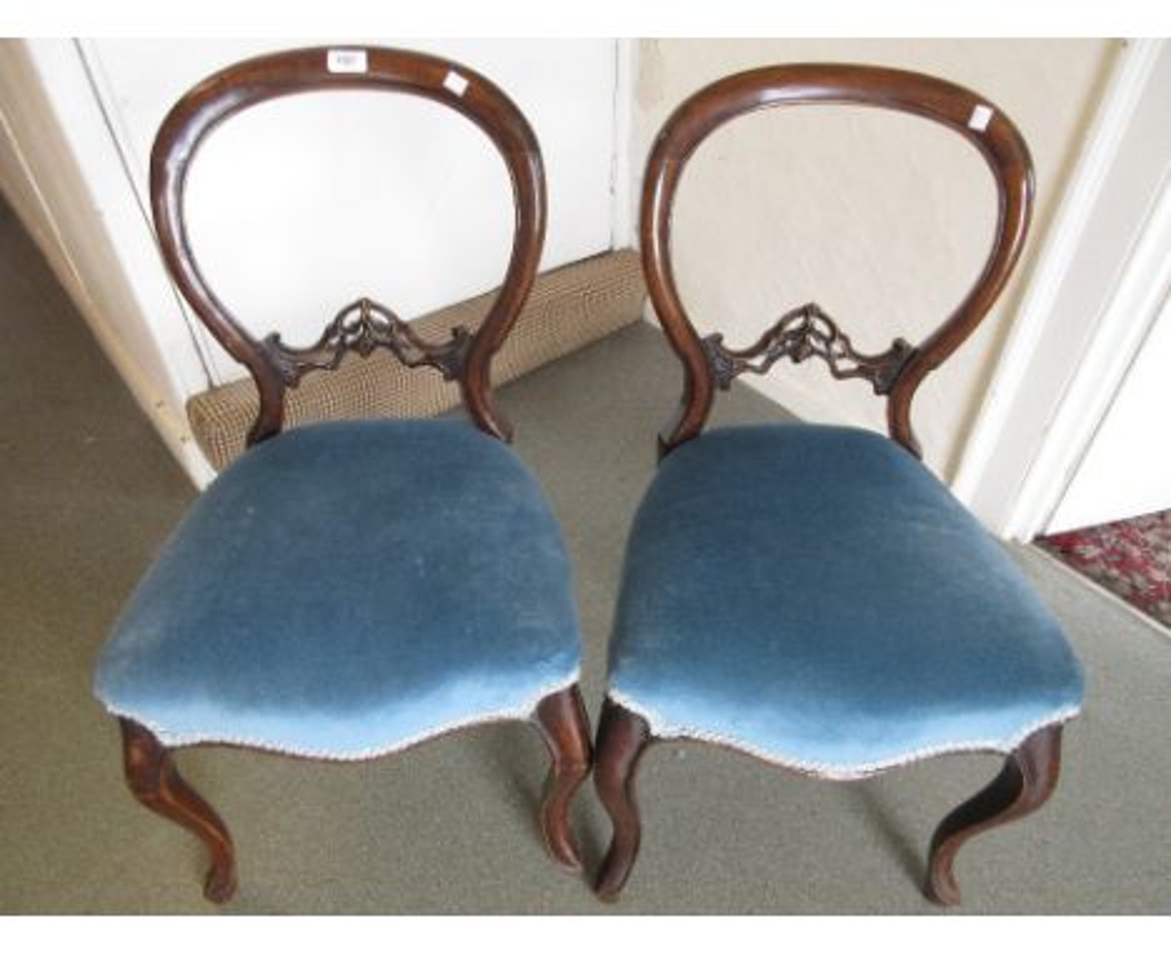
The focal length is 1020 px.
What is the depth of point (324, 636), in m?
0.941
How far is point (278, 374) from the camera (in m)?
1.173
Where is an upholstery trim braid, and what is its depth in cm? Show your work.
Pixel: (834, 769)
Edge pixels: (609, 694), (1069, 719)
Apparent size = √((1069 − 609)² + (719 − 694)²) = 461 px
Actual size ≈ 43.8 cm
Distance from the camera = focal length × actual size ÷ apparent size = 1020 × 43.8 ÷ 461 = 96.9 cm
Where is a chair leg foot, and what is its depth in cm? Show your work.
Pixel: (619, 792)
Edge pixels: (616, 897), (619, 704)
Apparent size = √((619 − 616)² + (897 − 704)²) = 193 px
Actual size ≈ 19.5 cm
Distance from the camera = focal length × actual size ÷ apparent size = 1020 × 19.5 ÷ 193 = 103.1 cm
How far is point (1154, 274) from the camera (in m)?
1.300
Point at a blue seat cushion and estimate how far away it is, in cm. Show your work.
Pixel: (351, 596)
Edge pixels: (101, 661), (561, 541)
Apparent size = √((561 − 101)² + (661 − 541)²) = 475 px
Actual size ≈ 45.4 cm
Distance from the camera = focal length × actual size ÷ apparent size = 1020 × 45.4 ÷ 475 = 97.5 cm
